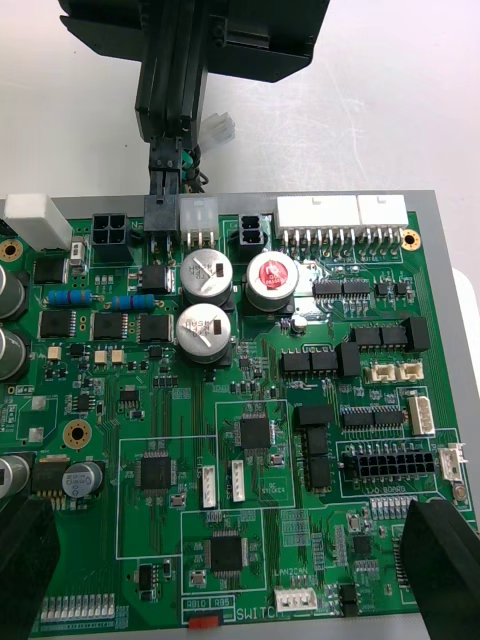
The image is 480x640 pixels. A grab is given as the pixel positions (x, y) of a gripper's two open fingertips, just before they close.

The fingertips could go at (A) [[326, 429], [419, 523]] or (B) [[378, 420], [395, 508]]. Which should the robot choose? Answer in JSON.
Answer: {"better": "B", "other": "blocked"}

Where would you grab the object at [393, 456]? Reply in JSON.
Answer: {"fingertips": [[378, 417], [392, 512]]}

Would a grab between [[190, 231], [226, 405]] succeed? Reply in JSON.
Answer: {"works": true}

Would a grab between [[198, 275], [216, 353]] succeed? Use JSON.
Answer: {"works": false, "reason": "too_narrow"}

